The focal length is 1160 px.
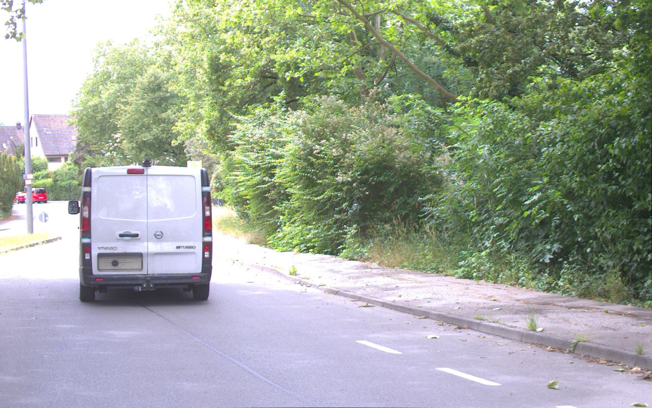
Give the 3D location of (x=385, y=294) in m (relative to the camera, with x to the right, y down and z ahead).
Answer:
(0.90, 1.37, 16.98)

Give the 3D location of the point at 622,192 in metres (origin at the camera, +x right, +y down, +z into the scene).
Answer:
(3.78, -0.08, 14.68)

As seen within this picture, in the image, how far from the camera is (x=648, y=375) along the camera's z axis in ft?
32.0

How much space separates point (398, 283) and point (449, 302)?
3.06 metres

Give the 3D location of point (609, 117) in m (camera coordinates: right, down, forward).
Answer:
(3.71, -1.07, 15.12)

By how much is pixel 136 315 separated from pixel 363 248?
9881mm

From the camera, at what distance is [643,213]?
14.5 metres

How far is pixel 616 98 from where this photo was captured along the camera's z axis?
54.1 feet

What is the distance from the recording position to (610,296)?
14.9m

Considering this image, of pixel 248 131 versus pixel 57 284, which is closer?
pixel 57 284

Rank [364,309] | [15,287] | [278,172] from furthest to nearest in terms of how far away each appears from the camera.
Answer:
[278,172]
[15,287]
[364,309]

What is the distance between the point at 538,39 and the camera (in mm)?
19352

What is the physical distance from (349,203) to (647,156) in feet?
39.6

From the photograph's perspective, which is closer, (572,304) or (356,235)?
(572,304)

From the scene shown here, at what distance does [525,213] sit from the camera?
17247 millimetres

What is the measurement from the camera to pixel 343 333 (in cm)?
1290

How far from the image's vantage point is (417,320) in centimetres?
1420

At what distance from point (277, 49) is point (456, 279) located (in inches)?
736

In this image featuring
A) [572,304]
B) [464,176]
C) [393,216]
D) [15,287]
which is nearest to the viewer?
[572,304]

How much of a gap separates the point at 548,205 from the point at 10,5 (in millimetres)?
9636

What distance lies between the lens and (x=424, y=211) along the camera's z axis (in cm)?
2407

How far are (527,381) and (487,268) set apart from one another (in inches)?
336

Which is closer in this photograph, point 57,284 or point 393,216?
point 57,284
